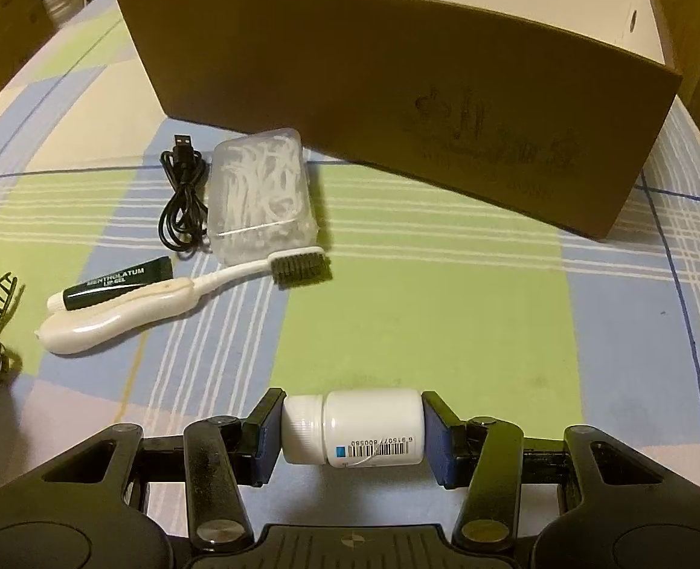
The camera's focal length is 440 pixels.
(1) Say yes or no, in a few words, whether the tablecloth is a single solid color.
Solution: No, it isn't.
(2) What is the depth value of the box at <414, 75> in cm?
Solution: 20.6 cm
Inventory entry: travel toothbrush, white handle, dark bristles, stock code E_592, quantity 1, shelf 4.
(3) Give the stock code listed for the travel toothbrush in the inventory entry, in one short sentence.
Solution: The stock code listed for the travel toothbrush is E_592.
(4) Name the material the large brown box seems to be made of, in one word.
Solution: Cardboard
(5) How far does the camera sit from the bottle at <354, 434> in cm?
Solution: 11.9 cm
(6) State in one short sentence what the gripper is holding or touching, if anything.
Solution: The gripper is holding a small white bottle with a barcode on it.
